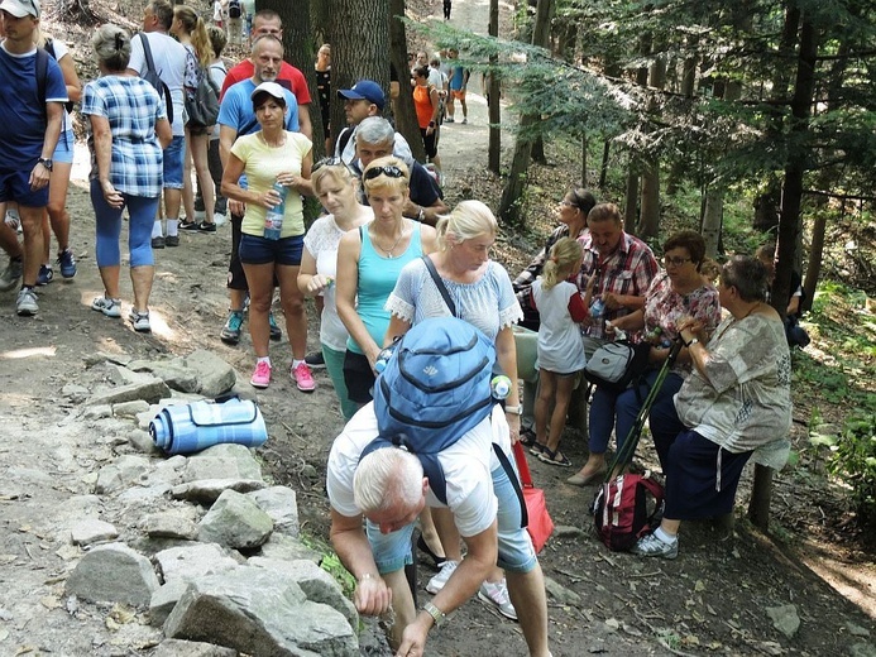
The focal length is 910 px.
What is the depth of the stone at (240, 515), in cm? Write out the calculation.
Opposite edges: (198, 525), (273, 525)
True size ≈ 32.0 cm
Apparent size = 273 - 198 = 75 px
Depth = focal length × true size / apparent size = 910 × 32.0 / 75 = 388.3 cm
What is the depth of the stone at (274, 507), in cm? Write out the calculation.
Opposite edges: (260, 489), (297, 537)
True size ≈ 28.2 cm
Apparent size = √((297 - 260)² + (537 - 489)²) = 61 px
Depth = focal length × true size / apparent size = 910 × 28.2 / 61 = 420.7 cm
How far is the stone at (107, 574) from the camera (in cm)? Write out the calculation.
Opposite edges: (66, 580), (158, 580)
True size ≈ 33.7 cm
Apparent size = 158 - 66 = 92 px
Depth = focal length × true size / apparent size = 910 × 33.7 / 92 = 333.3 cm
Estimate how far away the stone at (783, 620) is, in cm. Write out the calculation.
Opposite edges: (767, 616), (799, 617)
True size ≈ 20.1 cm
Apparent size = √((799 - 767)² + (617 - 616)²) = 32 px
Depth = focal length × true size / apparent size = 910 × 20.1 / 32 = 571.6 cm
